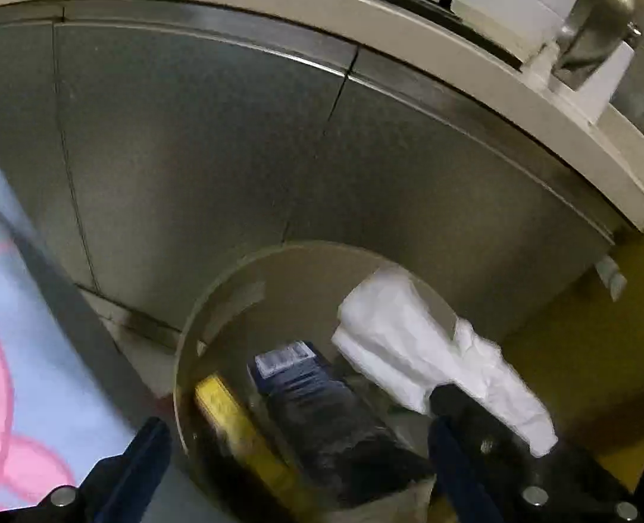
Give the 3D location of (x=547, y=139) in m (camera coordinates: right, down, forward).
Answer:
(0.220, -0.128, 0.296)

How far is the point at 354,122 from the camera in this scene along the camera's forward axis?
358 millimetres

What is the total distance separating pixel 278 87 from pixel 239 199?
164 millimetres

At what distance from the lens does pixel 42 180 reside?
50.1cm

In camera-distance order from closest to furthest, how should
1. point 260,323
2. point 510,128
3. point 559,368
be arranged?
point 260,323
point 510,128
point 559,368

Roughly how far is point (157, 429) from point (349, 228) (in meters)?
0.38

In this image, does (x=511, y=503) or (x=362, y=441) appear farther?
(x=362, y=441)

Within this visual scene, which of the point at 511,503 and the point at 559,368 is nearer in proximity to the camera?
the point at 511,503

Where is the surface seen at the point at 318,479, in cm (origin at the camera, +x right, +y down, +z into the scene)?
(0.0, 11.8, 17.4)

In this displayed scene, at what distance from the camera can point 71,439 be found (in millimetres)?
112

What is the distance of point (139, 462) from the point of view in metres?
0.08

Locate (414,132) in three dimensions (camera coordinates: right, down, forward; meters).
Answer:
(0.094, -0.134, 0.350)

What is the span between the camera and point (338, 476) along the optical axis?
6.68 inches

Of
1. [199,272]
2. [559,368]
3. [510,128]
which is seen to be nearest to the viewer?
[510,128]

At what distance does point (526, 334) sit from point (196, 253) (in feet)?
1.73

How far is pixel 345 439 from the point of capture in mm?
181

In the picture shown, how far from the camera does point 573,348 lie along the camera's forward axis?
1.270ft

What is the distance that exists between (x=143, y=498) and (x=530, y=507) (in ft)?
0.33

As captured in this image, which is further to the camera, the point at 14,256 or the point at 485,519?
the point at 14,256

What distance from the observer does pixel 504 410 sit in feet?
0.56

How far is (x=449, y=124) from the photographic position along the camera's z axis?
0.33 meters

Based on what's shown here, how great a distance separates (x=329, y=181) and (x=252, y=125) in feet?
0.36

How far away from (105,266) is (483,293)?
68.0 centimetres
